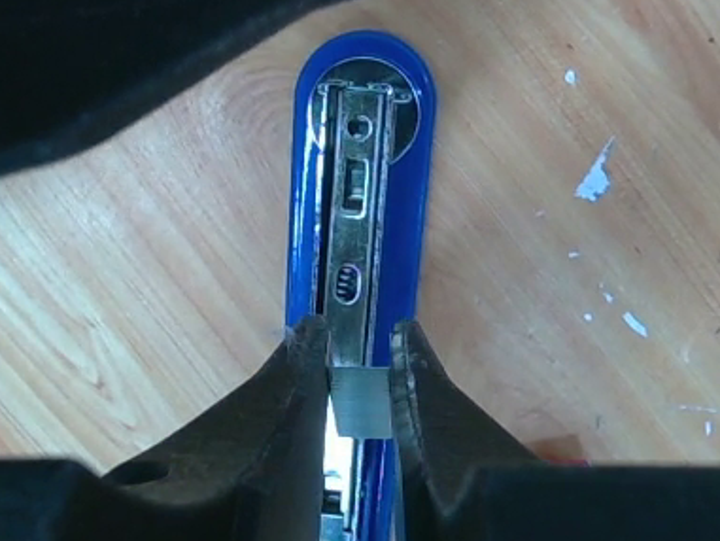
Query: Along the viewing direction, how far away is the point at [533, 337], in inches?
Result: 8.1
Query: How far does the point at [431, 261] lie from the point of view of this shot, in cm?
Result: 20.2
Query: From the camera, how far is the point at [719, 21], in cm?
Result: 18.5
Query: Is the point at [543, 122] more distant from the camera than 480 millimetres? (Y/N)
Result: N
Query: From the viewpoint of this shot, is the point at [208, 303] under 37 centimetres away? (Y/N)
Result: Y
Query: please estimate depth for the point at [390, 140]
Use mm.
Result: 173
